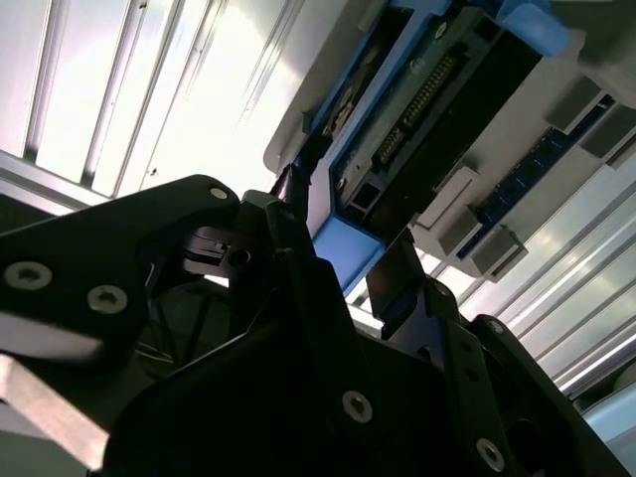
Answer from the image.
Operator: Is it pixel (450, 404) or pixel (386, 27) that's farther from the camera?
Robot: Pixel (386, 27) lies farther out.
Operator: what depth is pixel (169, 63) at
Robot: Roughly 0.247 metres.
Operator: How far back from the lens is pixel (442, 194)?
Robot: Pixel (442, 194) sits about 0.280 metres away.
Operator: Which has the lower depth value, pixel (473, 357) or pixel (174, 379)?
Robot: pixel (174, 379)
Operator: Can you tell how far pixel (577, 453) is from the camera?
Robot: 0.084 metres, roughly.
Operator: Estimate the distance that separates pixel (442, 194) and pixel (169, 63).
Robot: I get 0.202 metres.
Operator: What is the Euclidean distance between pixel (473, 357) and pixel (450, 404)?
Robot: My estimate is 0.019 metres.
